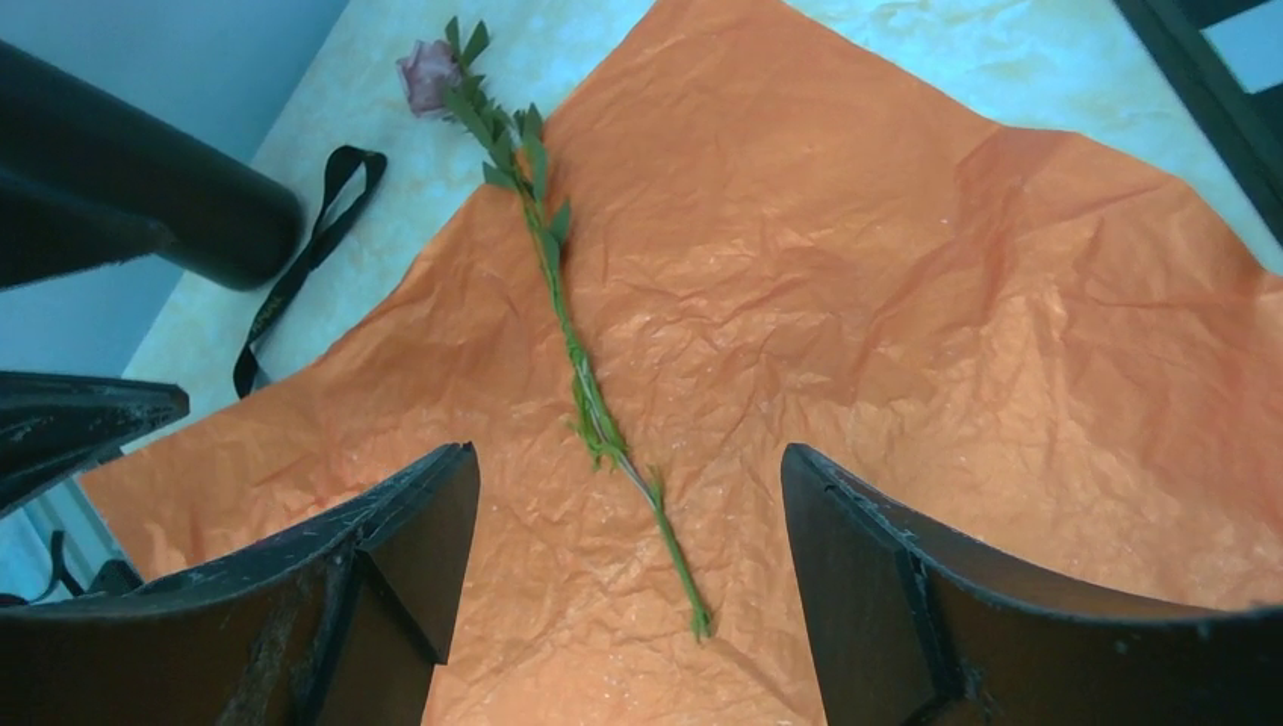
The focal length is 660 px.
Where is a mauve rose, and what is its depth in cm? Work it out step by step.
Position in the image: (430, 68)
Edges: (418, 41), (441, 108)
Apparent size = sqrt((441 - 418)**2 + (108 - 41)**2) = 71 px
True size ~ 5.1 cm
Distance from the camera = focal length * true size / apparent size = 660 * 5.1 / 71 = 47.4 cm
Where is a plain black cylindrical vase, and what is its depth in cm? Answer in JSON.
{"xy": [86, 150], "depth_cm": 41.9}
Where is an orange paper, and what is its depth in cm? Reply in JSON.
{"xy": [897, 283], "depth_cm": 32.5}
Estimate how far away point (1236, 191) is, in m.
0.28
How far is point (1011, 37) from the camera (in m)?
0.34
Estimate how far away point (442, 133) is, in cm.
51.1
